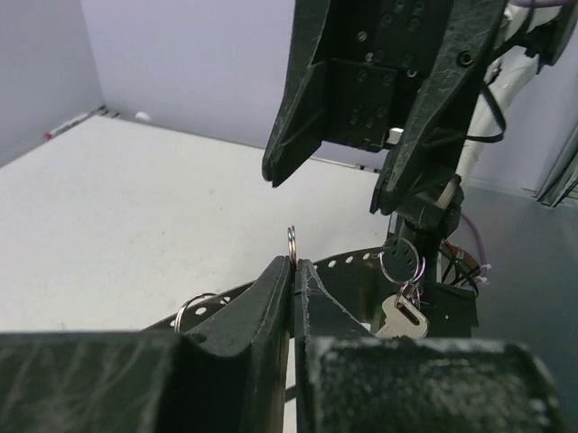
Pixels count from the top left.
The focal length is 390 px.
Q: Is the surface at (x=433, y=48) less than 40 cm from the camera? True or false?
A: True
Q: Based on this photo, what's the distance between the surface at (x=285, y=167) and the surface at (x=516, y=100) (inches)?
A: It comes to 27.1 in.
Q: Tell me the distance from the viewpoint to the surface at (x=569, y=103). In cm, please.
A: The depth is 67.7 cm.
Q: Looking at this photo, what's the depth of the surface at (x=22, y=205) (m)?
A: Around 0.648 m.
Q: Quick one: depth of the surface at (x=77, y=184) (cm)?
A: I'd estimate 70.2 cm.
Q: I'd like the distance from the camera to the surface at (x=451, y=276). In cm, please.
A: The camera is 57.9 cm from the surface at (x=451, y=276).
